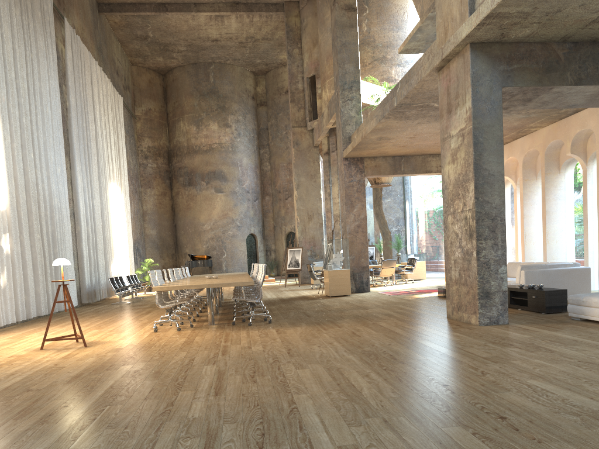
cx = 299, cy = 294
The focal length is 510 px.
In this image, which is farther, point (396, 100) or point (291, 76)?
point (291, 76)

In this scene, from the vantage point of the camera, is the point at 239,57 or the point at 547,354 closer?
the point at 547,354

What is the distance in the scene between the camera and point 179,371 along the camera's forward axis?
525 centimetres

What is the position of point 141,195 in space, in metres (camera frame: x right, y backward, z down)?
(-8.31, -27.11, -5.19)

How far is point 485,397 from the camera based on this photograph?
3.73m

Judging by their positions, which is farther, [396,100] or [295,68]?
[295,68]

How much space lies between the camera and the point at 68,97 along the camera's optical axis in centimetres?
1546

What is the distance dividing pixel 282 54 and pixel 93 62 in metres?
11.1

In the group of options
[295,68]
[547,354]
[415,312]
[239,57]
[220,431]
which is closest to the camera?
[220,431]

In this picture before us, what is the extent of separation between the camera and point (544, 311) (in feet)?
26.4

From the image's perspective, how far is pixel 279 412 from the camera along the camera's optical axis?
3653 millimetres

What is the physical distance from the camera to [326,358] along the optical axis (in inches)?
218

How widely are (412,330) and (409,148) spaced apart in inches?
318

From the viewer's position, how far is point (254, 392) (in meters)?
4.25

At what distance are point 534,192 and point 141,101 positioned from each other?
2122cm

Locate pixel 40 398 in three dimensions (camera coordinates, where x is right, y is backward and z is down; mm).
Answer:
(-2249, -4457, 906)

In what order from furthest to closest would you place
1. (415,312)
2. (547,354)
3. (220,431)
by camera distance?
(415,312) → (547,354) → (220,431)

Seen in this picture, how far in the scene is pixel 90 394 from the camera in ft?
14.8

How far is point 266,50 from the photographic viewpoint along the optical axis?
84.5 feet

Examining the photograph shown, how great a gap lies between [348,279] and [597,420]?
10781 millimetres

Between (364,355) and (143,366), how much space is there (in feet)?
7.97

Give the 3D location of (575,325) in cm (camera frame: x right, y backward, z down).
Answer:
(365, -678, 41)

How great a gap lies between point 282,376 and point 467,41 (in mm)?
5226
